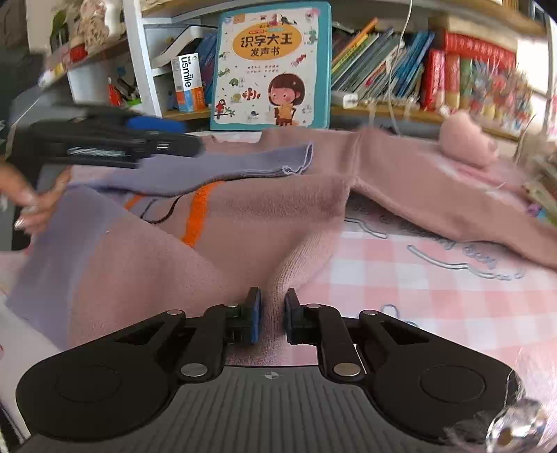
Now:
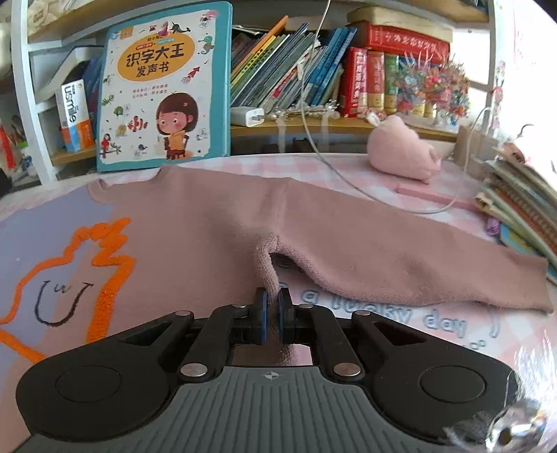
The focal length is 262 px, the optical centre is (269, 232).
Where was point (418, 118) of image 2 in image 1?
[489, 121]
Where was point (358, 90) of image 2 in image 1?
[436, 88]
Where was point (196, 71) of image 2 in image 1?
[303, 57]
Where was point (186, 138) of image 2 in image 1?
[294, 110]
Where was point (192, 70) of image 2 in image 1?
[300, 56]
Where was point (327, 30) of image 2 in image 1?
[410, 33]
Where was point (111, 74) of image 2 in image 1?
[226, 51]
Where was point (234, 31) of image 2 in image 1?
[333, 28]
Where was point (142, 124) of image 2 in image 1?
[255, 95]
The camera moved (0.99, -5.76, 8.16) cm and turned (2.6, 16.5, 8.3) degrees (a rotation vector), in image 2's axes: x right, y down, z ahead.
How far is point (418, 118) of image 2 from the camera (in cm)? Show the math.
In image 1: (489, 121)
Lens distortion: too large to triangulate
Estimated depth ≈ 42.3 cm
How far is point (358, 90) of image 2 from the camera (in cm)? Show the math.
In image 1: (436, 88)
Lens distortion: too large to triangulate
Estimated depth ≈ 41.6 cm
